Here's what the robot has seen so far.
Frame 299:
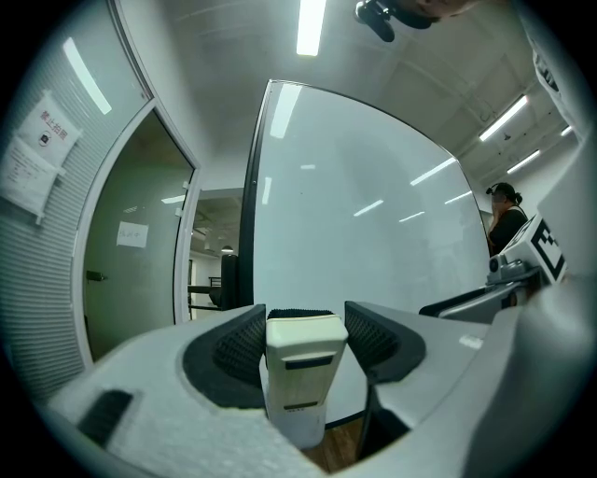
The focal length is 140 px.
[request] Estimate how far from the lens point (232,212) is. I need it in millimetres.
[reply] 3216 mm
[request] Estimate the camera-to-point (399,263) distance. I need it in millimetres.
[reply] 232 mm
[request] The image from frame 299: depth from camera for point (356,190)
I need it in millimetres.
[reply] 248 mm
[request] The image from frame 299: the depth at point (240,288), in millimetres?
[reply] 165 mm
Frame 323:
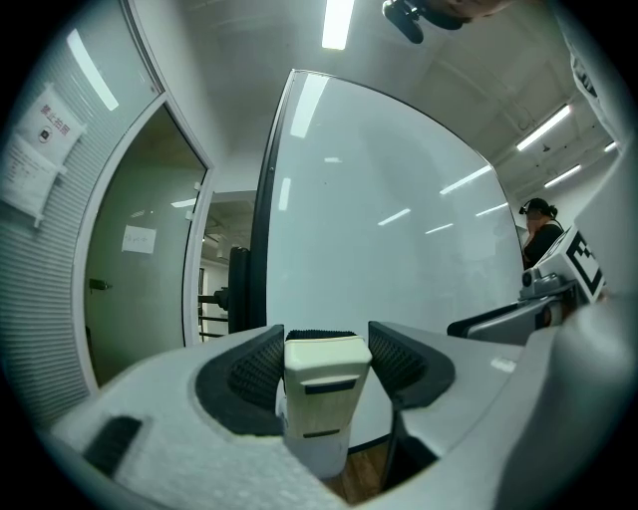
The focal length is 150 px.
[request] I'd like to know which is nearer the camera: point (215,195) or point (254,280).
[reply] point (254,280)
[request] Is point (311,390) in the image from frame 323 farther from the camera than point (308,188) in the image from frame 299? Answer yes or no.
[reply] no
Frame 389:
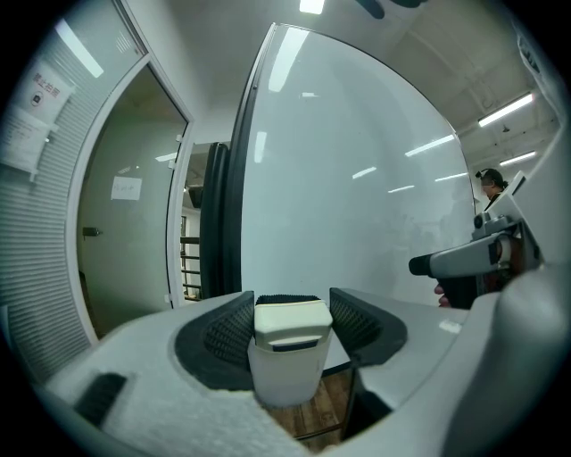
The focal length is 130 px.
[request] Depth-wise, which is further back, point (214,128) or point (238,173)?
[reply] point (214,128)
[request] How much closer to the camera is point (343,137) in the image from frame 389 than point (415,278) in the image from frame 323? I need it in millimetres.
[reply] 42 mm
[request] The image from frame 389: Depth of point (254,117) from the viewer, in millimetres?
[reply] 139 mm
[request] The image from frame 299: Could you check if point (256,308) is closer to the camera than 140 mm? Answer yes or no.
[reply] yes
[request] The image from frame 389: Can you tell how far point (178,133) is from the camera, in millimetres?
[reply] 1050 mm
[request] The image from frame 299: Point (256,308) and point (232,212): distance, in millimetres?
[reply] 3595 mm
